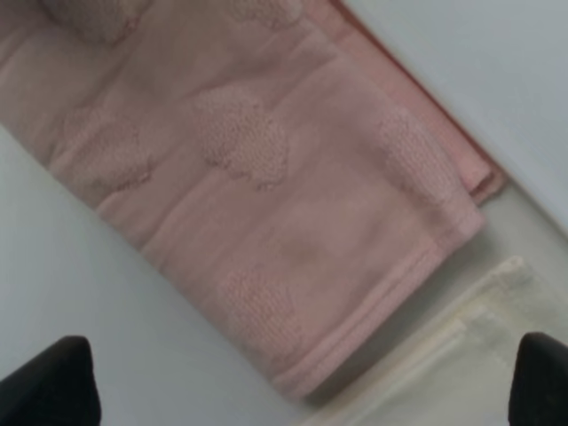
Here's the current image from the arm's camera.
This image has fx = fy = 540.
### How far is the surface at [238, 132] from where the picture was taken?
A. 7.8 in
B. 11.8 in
A. 7.8 in

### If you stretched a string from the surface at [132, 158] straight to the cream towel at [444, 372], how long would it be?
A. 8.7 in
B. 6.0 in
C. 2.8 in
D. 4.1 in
B. 6.0 in

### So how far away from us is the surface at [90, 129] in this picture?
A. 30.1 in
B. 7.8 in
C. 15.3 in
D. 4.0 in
B. 7.8 in

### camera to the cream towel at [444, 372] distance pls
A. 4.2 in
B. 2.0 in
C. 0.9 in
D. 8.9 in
D. 8.9 in

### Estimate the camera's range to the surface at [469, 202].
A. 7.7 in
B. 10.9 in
A. 7.7 in

